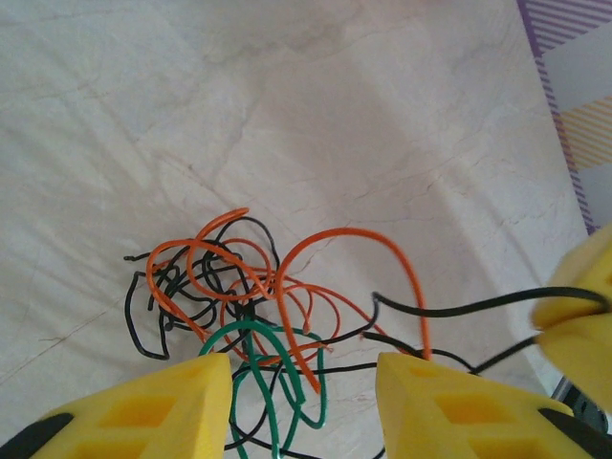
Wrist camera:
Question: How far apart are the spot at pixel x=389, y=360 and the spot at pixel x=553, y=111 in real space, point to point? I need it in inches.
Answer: It's about 24.0 inches.

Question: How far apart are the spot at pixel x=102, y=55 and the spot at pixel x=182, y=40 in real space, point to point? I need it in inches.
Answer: It's about 1.7 inches.

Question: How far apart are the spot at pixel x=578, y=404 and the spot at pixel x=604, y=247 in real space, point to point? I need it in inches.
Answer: It's about 17.0 inches.

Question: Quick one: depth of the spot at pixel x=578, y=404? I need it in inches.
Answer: Estimated at 15.5 inches.

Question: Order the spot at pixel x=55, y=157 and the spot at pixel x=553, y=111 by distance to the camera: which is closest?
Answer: The spot at pixel x=55, y=157 is the nearer one.

